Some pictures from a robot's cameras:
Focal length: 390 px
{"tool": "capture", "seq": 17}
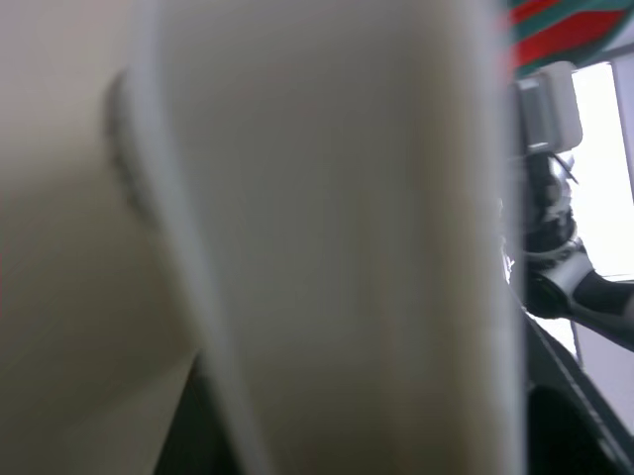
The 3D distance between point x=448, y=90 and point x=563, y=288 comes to 34.6 cm.
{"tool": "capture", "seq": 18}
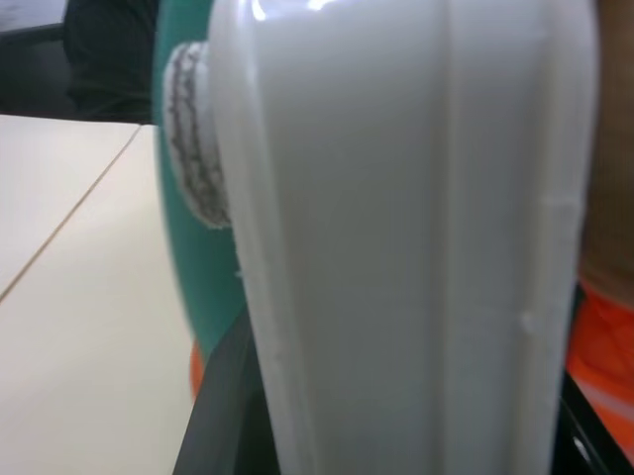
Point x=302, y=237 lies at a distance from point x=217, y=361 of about 2.9 cm.
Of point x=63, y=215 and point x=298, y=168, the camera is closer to point x=298, y=168.
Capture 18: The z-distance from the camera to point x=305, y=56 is 4.5 cm.
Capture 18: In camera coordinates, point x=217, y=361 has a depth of 6.6 cm.
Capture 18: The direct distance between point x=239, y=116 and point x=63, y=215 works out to 37.9 cm.
